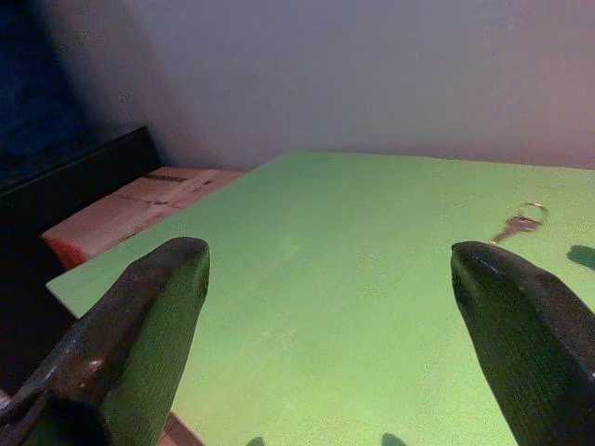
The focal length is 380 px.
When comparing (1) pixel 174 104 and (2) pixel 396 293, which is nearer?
(2) pixel 396 293

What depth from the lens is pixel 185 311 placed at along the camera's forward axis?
83 mm

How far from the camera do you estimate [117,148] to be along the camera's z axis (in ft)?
2.838

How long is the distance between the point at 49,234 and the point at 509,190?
0.819 m

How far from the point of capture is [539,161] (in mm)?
488

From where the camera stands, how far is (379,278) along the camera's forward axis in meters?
0.353

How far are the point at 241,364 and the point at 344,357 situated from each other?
8.1 centimetres

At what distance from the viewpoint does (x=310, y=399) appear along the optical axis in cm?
25.5

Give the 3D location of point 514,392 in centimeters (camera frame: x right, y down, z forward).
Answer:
(4.2, 3.3, 7.3)

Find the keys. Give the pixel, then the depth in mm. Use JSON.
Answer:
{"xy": [521, 224], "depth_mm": 378}

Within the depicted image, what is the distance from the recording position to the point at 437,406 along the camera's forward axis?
0.761ft

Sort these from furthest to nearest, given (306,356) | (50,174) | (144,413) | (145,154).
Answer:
1. (145,154)
2. (50,174)
3. (306,356)
4. (144,413)

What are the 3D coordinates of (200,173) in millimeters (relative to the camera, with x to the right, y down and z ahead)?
(-223, -112, 851)

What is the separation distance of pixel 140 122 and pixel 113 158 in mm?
124

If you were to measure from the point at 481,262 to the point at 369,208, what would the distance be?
389 mm

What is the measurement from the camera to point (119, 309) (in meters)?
0.064

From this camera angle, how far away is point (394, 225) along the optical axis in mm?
427

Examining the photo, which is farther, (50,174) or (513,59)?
(50,174)
